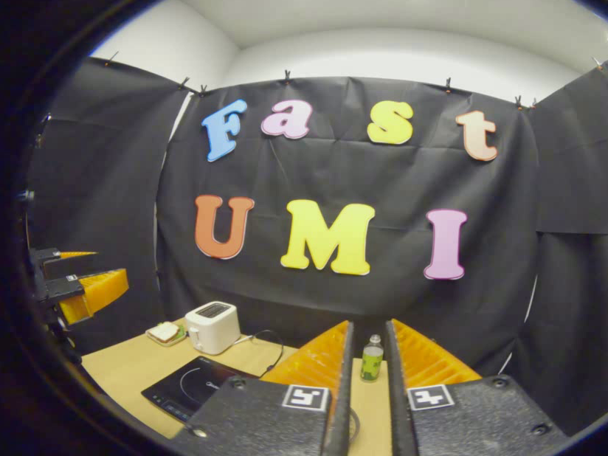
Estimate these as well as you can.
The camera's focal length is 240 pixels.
Input: Would the small green bottle seen at (371, 358) be more than 31 centimeters from the camera in this shot?
Output: Yes.
Input: Kindly provide the distance between the small green bottle seen at (371, 358) and point (260, 300).
Output: They're about 53 centimeters apart.
Input: Next: point (311, 308) or point (205, 344), which is closer to the camera?
Output: It looks like point (205, 344) is nearer.
